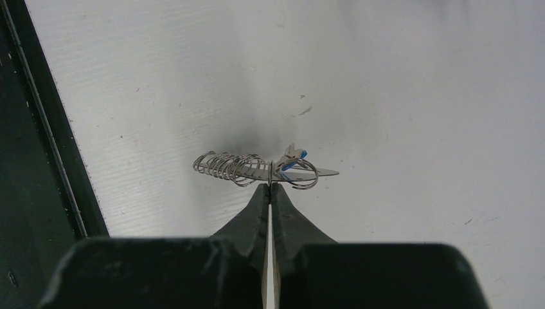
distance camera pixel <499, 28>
34.7 centimeters
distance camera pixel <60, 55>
25.8 centimeters
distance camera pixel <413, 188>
34.2 centimeters
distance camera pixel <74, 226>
27.5 centimeters
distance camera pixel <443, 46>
33.4 centimeters
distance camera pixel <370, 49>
31.6 centimeters
